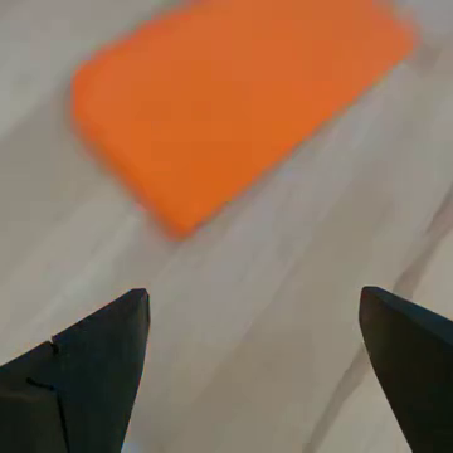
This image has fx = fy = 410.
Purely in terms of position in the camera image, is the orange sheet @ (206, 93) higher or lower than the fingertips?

Higher

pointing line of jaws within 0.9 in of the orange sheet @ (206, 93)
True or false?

False

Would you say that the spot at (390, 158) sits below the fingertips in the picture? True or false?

False

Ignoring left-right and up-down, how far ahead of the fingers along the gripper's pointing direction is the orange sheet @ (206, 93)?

Roughly 12.0 cm

